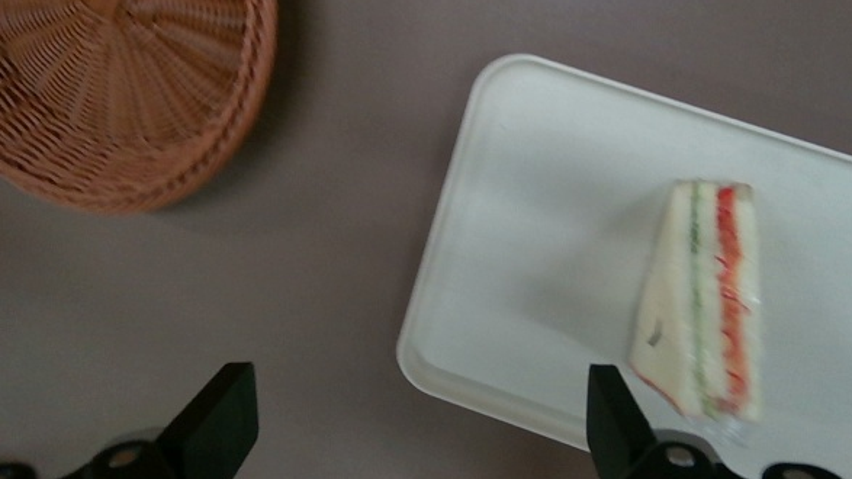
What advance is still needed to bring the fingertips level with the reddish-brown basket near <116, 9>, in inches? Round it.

10 in

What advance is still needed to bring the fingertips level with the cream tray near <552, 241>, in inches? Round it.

9 in

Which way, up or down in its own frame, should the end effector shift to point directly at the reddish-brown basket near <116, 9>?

up

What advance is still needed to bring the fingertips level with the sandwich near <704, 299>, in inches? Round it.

6 in

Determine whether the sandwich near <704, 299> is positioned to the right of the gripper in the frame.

yes

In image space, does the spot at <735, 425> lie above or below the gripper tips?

below

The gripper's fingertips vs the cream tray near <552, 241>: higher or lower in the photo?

lower

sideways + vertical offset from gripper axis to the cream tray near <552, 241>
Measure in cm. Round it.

7 cm to the right, 2 cm down

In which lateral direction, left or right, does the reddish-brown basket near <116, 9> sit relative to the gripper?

left

